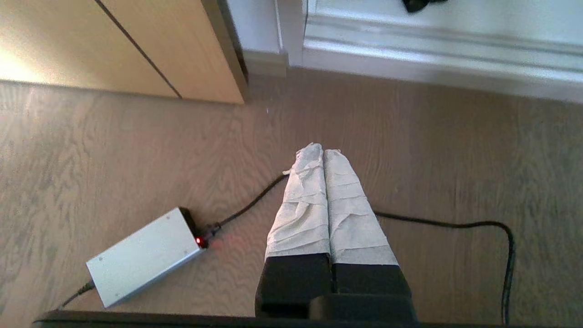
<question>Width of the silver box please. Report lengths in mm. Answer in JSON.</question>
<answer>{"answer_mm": 99}</answer>
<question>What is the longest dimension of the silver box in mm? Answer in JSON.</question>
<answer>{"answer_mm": 206}</answer>
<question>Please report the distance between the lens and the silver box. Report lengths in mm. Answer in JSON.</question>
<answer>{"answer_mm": 564}</answer>
